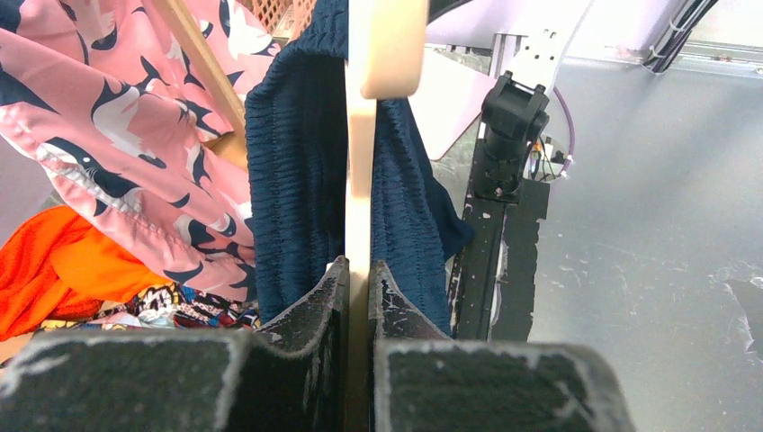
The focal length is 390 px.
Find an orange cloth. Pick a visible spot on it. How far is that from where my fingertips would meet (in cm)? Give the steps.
Where the fingertips would meet: at (364, 264), depth: about 14.9 cm
Orange cloth: at (67, 270), depth: about 50.2 cm
Ahead = object depth - fingertip depth = 50.2 - 14.9 = 35.3 cm
Right of the fingertips: about -40.3 cm
Down from the fingertips: about 5.0 cm
Total distance = sqrt(ahead^2 + right^2 + down^2) = sqrt(35.3^2 + (-40.3)^2 + 5.0^2) = 53.8 cm
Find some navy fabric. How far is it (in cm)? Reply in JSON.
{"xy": [295, 103], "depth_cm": 17.9}
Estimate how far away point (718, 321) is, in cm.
49.9
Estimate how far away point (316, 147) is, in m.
0.185
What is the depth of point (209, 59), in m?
0.470
